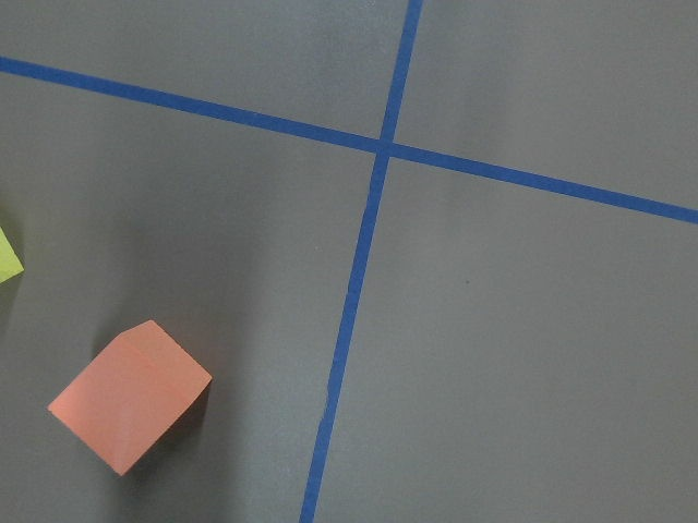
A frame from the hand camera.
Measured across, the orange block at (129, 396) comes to 0.056 m.
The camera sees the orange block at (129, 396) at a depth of 0.273 m.
